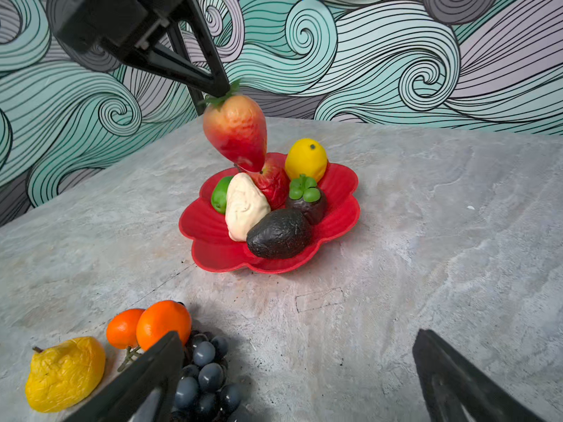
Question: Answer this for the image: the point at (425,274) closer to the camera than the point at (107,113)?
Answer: yes

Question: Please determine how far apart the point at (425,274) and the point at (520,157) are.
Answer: 12.3 in

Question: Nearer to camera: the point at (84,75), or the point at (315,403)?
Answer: the point at (315,403)

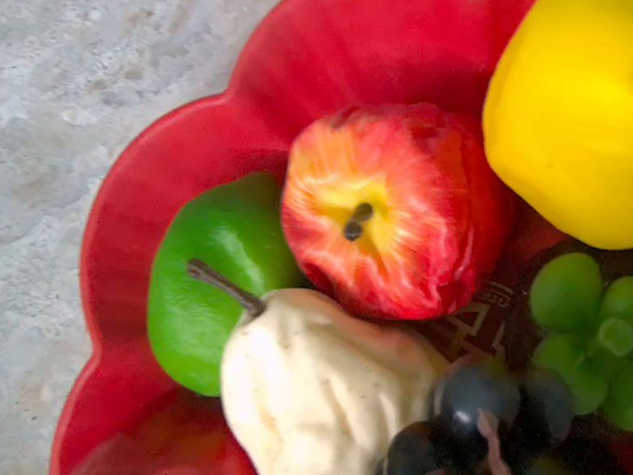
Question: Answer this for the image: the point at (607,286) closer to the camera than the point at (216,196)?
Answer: yes

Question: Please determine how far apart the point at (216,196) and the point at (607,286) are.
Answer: 4.9 in

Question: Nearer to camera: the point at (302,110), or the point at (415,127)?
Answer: the point at (415,127)

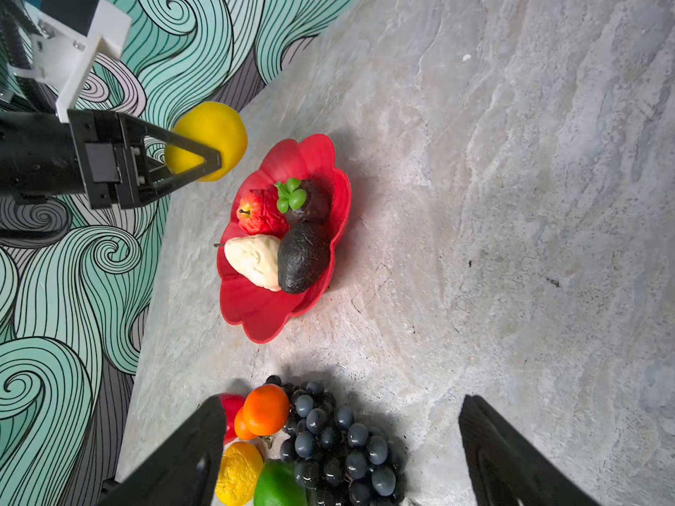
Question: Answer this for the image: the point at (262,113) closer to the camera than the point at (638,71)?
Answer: no

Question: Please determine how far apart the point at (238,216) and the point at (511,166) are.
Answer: 12.7 in

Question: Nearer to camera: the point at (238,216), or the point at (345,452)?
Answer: the point at (345,452)

